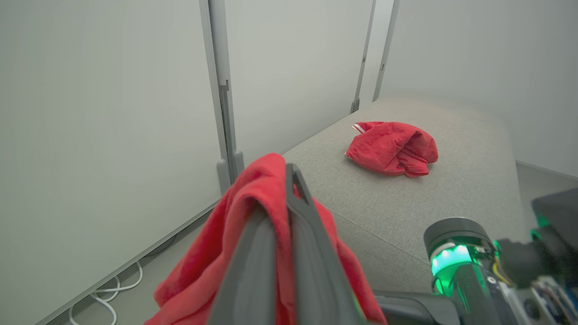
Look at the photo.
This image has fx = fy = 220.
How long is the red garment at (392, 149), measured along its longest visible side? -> around 18.6 cm
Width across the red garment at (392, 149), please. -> It's about 11.0 cm across.
